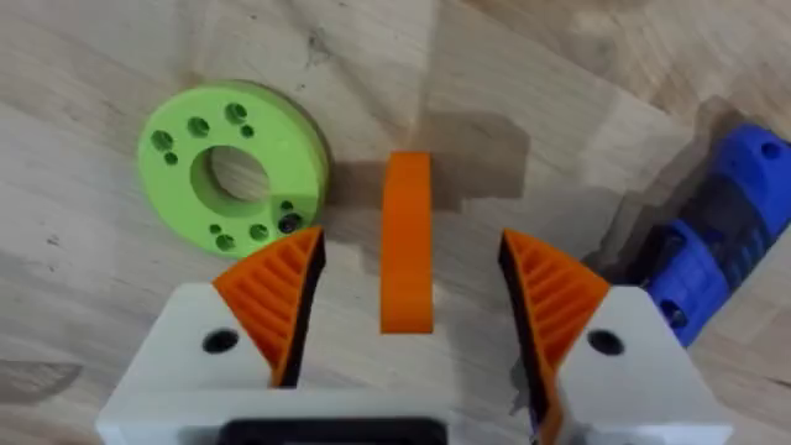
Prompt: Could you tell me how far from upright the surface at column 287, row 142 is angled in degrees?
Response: 85

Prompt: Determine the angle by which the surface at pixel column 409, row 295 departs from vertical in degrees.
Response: 56

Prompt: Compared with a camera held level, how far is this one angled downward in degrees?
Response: 61

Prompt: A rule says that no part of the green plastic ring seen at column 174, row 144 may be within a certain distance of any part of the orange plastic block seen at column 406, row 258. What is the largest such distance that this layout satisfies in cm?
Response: 3.0

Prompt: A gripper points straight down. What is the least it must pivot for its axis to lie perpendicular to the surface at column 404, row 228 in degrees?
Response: 57

